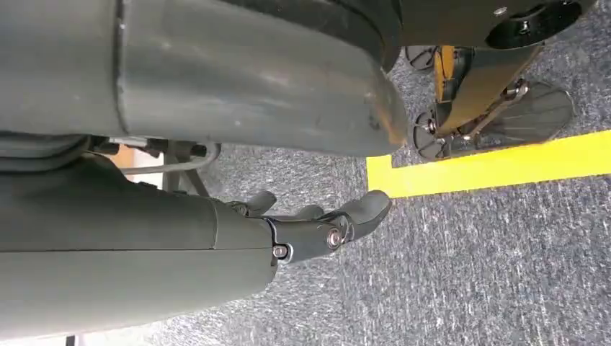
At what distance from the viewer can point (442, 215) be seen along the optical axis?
23.75 inches

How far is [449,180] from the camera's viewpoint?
600 mm

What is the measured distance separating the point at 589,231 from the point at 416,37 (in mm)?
469

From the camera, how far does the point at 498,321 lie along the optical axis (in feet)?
1.72

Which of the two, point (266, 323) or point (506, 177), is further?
point (266, 323)

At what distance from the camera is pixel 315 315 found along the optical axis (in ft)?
2.63

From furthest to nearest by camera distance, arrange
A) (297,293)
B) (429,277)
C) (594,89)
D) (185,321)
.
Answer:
1. (185,321)
2. (297,293)
3. (429,277)
4. (594,89)

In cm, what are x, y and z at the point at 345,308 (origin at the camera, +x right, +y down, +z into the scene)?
(9.4, 31.8, 74.3)

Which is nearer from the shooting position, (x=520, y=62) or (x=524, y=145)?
(x=520, y=62)

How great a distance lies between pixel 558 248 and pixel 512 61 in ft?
1.24

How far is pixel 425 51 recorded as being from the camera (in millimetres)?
640

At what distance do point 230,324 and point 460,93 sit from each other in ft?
3.27

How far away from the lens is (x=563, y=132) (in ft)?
1.59

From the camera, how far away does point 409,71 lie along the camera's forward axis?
0.68m

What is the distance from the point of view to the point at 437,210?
0.61 m

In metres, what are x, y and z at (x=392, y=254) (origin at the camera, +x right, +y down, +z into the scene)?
(0.186, 0.172, 0.670)

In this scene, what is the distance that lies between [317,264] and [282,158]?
0.32 m

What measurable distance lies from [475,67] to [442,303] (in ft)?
1.58

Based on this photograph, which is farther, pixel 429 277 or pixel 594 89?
pixel 429 277

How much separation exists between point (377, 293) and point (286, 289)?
291mm

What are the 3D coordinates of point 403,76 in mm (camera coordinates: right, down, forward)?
(217, -220, 688)

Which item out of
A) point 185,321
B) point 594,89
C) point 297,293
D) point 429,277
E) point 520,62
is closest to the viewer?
point 520,62

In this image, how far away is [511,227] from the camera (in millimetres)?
522
